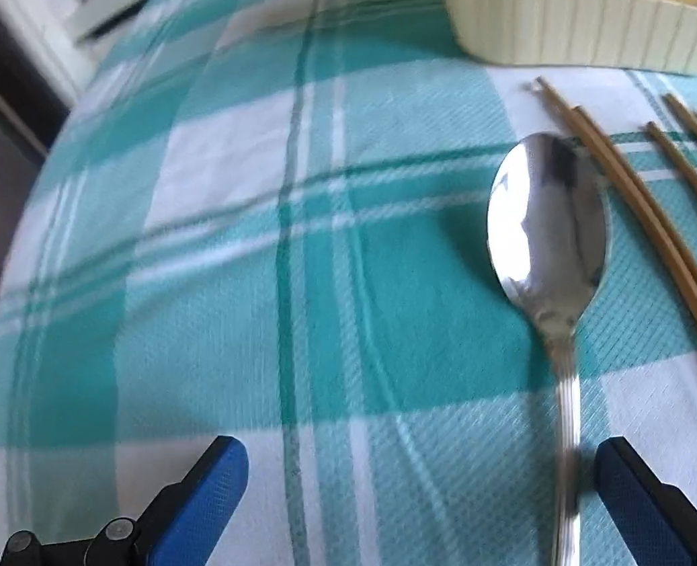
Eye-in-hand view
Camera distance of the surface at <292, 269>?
15 cm
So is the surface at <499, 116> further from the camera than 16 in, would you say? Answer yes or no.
no
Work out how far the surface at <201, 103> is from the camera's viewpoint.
23 cm
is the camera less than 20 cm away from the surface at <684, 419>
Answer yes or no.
yes
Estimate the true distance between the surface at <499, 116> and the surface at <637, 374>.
12 cm
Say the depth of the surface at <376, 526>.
10 cm
